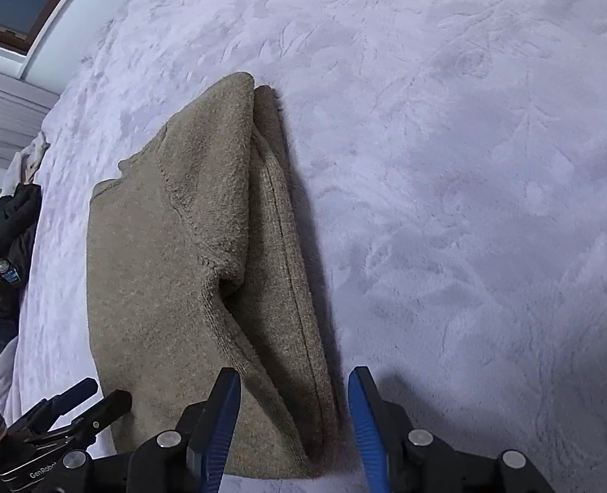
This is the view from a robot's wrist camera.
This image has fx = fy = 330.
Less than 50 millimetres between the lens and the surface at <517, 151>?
nope
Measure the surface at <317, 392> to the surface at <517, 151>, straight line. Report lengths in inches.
5.7
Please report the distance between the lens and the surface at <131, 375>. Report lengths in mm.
208
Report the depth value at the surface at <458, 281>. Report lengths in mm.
125
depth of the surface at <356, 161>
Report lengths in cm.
17.2
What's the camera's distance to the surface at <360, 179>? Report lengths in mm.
167
